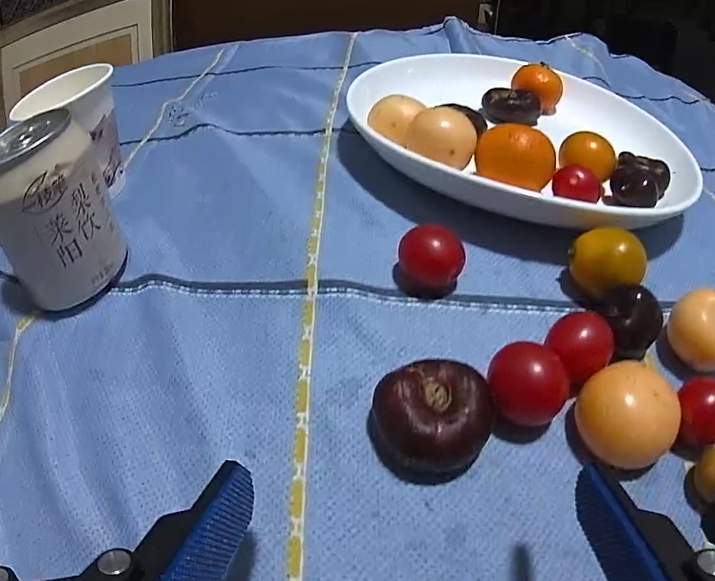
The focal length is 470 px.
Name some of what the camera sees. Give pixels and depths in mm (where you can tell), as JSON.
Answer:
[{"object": "white plate", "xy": [685, 184]}, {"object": "blue cloth", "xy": [118, 377], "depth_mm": 182}, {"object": "loose fruits", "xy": [629, 411], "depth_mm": 137}]

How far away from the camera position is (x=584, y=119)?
35.6 cm

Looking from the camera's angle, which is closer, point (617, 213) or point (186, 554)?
point (186, 554)

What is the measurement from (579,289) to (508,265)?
1.50 inches

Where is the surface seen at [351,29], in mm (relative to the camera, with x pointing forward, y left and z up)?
(1127, 35, 714)

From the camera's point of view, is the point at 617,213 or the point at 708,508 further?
the point at 617,213

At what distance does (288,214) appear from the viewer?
0.839ft

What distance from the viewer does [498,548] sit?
0.13m

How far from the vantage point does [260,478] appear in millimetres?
152

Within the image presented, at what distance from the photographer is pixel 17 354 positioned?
189 mm

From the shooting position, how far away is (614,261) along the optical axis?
18.9 cm

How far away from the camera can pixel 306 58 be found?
467 millimetres

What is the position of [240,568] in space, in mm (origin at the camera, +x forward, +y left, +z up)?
(129, 41, -88)

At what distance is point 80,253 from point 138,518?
0.13 m

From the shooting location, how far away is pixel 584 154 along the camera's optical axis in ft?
0.81

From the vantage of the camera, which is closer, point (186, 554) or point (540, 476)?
point (186, 554)

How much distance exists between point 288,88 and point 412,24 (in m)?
0.93

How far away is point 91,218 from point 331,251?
12.1 cm
